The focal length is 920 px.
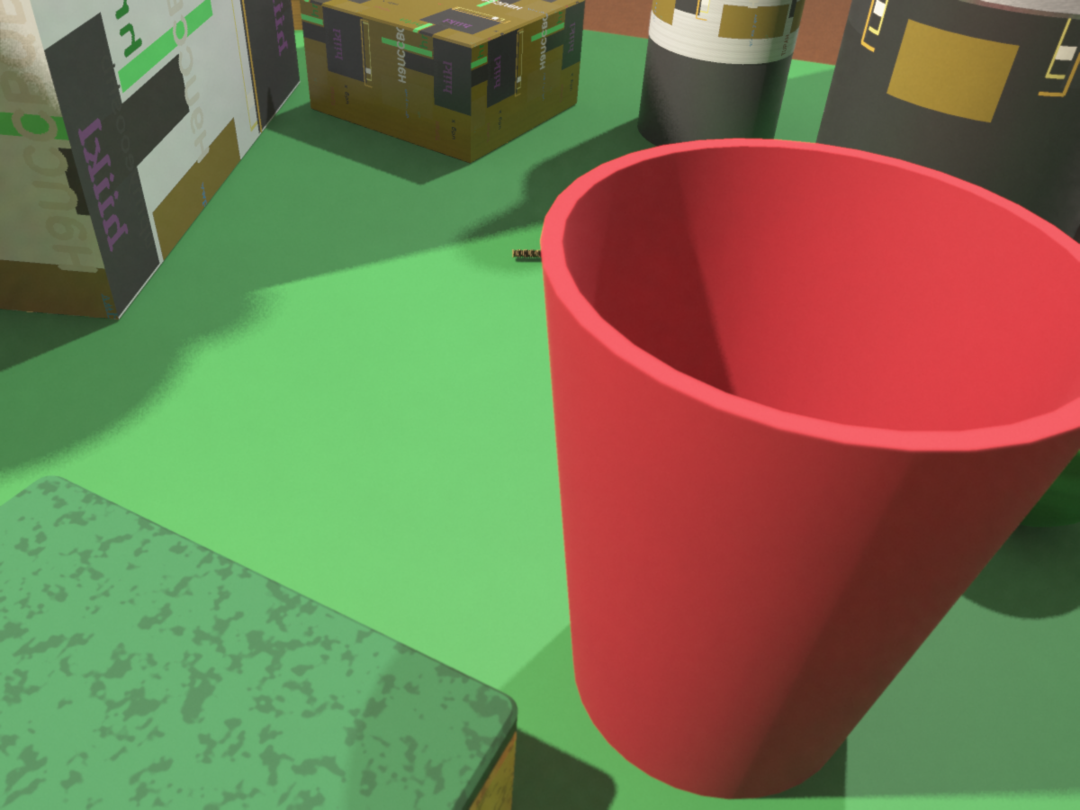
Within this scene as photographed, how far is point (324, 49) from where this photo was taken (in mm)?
380

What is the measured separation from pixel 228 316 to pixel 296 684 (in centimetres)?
16.1

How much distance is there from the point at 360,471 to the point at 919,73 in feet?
0.542

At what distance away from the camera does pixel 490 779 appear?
14.3cm

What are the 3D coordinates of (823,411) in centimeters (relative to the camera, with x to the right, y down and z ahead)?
(5.5, 0.1, 18.0)

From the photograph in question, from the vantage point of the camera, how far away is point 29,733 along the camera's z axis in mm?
137

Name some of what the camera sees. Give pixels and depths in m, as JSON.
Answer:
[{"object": "cup", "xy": [761, 513], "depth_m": 0.110}]

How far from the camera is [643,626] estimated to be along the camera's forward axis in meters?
0.140

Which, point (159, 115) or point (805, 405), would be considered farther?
point (159, 115)

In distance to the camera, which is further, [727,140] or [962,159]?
[962,159]

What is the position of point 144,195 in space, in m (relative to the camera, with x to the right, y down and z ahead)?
(-0.121, -0.064, 0.282)

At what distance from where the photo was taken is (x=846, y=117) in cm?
24.2

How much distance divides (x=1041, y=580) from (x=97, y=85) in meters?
0.270

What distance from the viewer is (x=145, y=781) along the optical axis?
132 mm

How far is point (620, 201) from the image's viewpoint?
151mm

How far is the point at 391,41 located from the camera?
359 millimetres

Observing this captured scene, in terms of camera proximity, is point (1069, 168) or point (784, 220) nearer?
point (784, 220)

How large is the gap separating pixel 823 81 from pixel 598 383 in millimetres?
408
